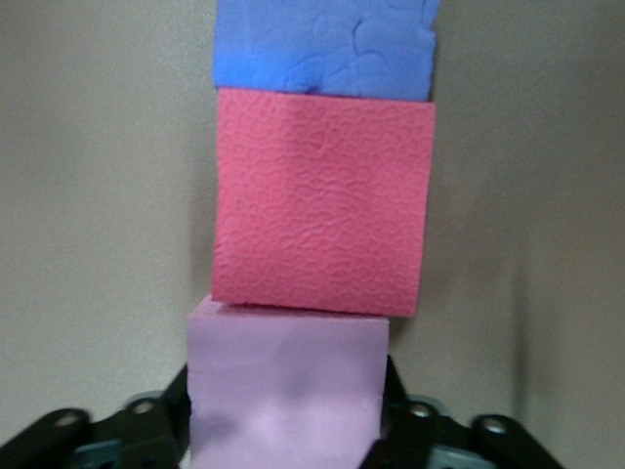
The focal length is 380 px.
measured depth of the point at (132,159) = 6 in
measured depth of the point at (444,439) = 4 in
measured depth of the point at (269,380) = 5 in
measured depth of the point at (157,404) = 4 in
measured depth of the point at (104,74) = 6 in
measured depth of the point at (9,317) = 7 in
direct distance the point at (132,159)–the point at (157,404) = 4 in
